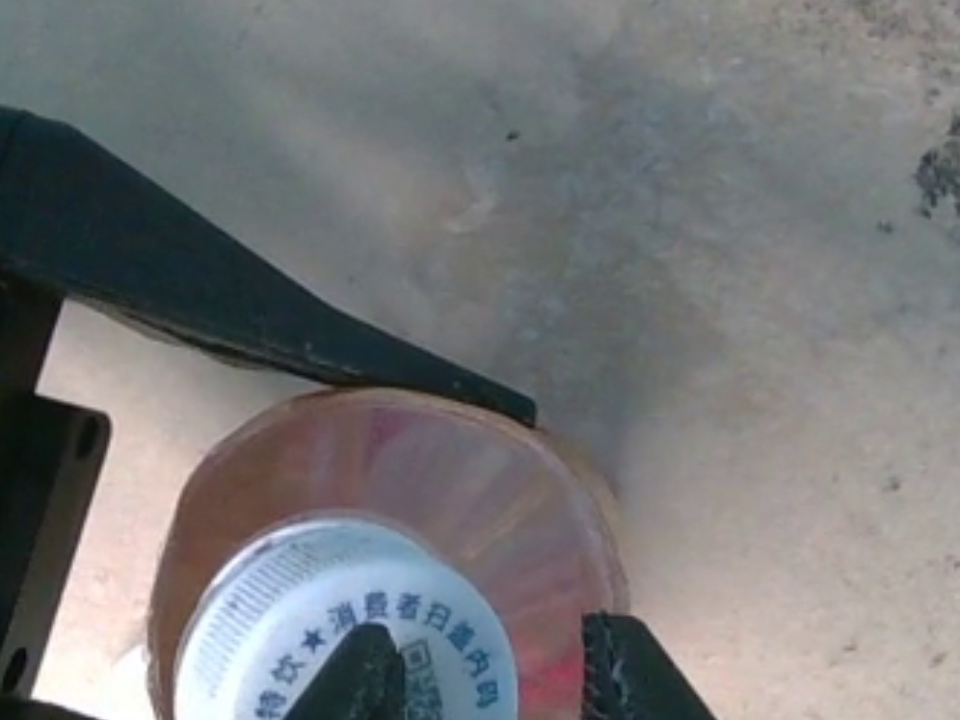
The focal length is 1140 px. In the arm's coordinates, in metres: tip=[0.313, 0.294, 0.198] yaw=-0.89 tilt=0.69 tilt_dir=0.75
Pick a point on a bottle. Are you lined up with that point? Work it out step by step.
Bottle: pixel (521, 490)
Going straight down, the gripper lands at: (505, 658)
Gap right in the image ~ 0.000 m
Gap up in the image ~ 0.018 m
Image right, in the arm's axes = (cos(yaw), sin(yaw)) = (cos(-0.89), sin(-0.89)) = (0.629, -0.777)
Image up, in the arm's axes = (-sin(yaw), cos(yaw)) = (0.777, 0.629)
Move = gap right * image right + gap up * image up = 0.000 * (0.629, -0.777) + 0.018 * (0.777, 0.629) = (0.014, 0.011) m
Goal = tip + move = (0.313, 0.294) + (0.014, 0.011) = (0.327, 0.305) m
Distance to move = sqrt(0.014**2 + 0.011**2) = 0.018 m
Lined up (within 0.02 m)? 0.018 < 0.02, so yes
